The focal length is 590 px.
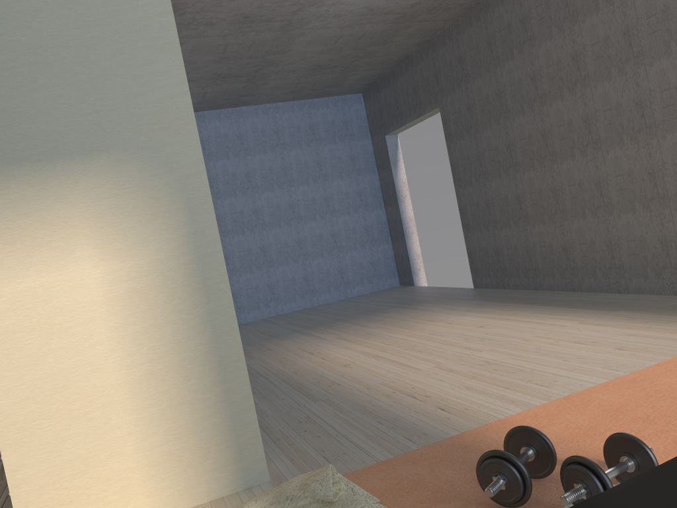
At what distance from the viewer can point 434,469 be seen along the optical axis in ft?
6.94

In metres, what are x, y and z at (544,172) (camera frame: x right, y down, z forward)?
(1.81, -0.72, 5.16)

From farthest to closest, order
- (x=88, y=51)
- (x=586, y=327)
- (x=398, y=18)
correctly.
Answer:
(x=398, y=18) > (x=586, y=327) > (x=88, y=51)

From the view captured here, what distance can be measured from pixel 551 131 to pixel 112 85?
3882mm

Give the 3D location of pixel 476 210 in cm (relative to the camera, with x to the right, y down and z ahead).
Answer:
(147, -46, 624)

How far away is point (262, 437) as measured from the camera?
9.41ft

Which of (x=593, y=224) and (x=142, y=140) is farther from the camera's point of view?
(x=593, y=224)

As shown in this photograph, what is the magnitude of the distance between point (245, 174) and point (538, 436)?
20.6 feet

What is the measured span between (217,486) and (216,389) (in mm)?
371

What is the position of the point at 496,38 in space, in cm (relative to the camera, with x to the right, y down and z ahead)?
(146, -198, 539)

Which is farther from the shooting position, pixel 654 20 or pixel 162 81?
pixel 654 20

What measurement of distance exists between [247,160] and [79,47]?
5.55 metres

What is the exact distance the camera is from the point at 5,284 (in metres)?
2.03

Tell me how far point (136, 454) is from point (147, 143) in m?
1.15

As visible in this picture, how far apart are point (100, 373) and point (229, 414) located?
0.50 m

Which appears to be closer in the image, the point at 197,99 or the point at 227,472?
the point at 227,472

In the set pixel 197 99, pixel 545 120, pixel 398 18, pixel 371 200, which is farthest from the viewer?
pixel 371 200

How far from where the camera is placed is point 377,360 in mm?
4000

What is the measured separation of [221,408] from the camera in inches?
89.2

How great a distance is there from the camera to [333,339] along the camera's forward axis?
513 cm

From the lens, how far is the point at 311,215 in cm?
794

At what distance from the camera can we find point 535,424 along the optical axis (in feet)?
7.68

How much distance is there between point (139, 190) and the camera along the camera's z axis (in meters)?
2.19
